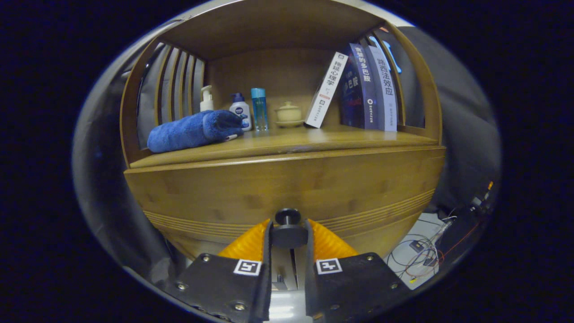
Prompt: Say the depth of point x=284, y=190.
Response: About 144 mm

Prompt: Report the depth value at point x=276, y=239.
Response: About 118 mm

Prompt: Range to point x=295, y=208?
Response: About 150 mm

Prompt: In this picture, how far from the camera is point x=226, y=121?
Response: About 235 mm

